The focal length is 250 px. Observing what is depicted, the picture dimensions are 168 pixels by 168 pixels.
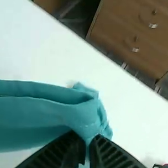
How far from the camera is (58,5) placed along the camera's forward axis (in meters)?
1.75

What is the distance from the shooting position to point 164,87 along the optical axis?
4.904 feet

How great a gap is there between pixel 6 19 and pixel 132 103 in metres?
0.28

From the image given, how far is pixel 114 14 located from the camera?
141.9 centimetres

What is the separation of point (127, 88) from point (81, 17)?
1.30 meters

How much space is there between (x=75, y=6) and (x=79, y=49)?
1.32m

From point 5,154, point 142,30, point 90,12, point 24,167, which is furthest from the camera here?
point 90,12

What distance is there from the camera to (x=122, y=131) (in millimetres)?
430

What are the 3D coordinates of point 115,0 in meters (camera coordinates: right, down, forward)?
(0.168, -0.446, 1.361)

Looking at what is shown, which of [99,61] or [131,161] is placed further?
[99,61]

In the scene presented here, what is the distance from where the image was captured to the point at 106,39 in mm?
1558

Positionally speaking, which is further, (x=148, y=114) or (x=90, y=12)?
(x=90, y=12)

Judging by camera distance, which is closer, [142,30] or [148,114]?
[148,114]

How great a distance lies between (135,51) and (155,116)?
106.6cm

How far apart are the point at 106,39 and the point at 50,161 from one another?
4.897 ft

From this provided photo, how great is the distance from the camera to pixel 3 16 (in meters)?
0.49

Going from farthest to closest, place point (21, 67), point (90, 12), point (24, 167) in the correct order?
point (90, 12)
point (21, 67)
point (24, 167)

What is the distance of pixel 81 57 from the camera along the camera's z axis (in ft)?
1.61

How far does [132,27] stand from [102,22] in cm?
19.6

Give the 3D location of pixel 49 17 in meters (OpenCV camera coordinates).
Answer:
(-0.069, -0.133, 0.522)

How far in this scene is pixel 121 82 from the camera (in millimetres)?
484

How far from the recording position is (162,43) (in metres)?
1.35

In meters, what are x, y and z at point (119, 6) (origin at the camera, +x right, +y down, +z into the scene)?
(0.193, -0.417, 1.367)
